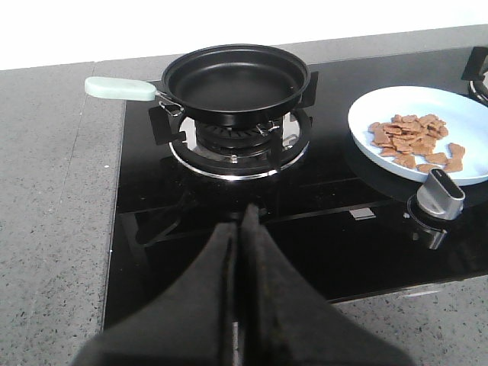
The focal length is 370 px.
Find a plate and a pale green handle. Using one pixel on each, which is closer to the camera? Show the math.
Plate: at (464, 163), depth ≈ 41.7 cm
Pale green handle: at (120, 88), depth ≈ 34.6 cm
Depths: 34.6 < 41.7
Closer to the camera: pale green handle
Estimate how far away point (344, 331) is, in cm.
6.4
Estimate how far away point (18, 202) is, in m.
0.401
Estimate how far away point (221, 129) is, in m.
0.428
